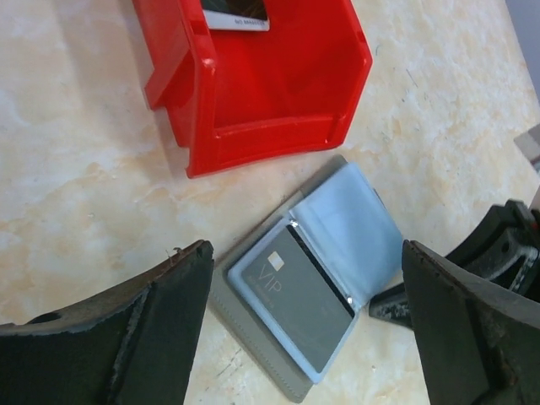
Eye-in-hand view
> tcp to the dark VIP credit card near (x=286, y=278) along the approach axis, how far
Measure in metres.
Approximately 0.033 m.
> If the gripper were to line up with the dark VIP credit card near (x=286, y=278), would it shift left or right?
The answer is left.
